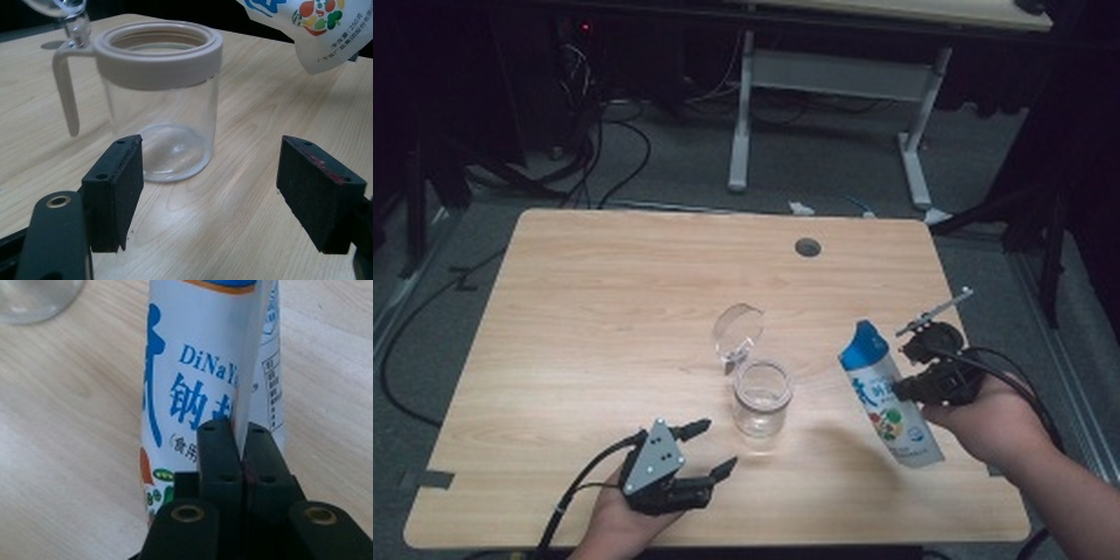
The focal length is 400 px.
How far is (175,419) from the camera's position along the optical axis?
0.125 m

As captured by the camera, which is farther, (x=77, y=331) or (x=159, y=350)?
(x=77, y=331)

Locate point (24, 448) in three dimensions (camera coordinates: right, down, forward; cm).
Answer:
(-9.6, 1.7, 23.8)

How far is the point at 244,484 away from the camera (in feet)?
0.267

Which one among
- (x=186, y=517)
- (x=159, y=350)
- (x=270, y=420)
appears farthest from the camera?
(x=270, y=420)

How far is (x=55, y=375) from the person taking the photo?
241 millimetres

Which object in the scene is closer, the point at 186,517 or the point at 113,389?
the point at 186,517

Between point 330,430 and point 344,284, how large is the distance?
0.088 metres

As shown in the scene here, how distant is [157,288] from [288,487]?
63 mm

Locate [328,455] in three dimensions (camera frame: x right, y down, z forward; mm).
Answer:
(84, 21, 230)

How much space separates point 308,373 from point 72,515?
0.537 feet

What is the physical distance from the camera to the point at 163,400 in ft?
0.406

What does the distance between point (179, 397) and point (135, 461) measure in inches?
4.83

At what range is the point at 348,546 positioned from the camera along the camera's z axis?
63 mm

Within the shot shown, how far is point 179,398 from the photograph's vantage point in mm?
120

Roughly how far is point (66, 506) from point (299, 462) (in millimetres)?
140

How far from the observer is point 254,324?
0.098m

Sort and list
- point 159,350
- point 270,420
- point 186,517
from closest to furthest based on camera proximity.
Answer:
point 186,517 < point 159,350 < point 270,420

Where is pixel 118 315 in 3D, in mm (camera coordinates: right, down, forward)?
(-40, -63, 242)

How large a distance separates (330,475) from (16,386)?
0.636 feet

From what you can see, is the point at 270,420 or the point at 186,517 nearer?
the point at 186,517

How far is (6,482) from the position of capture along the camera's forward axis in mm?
237

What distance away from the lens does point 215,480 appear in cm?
8.0
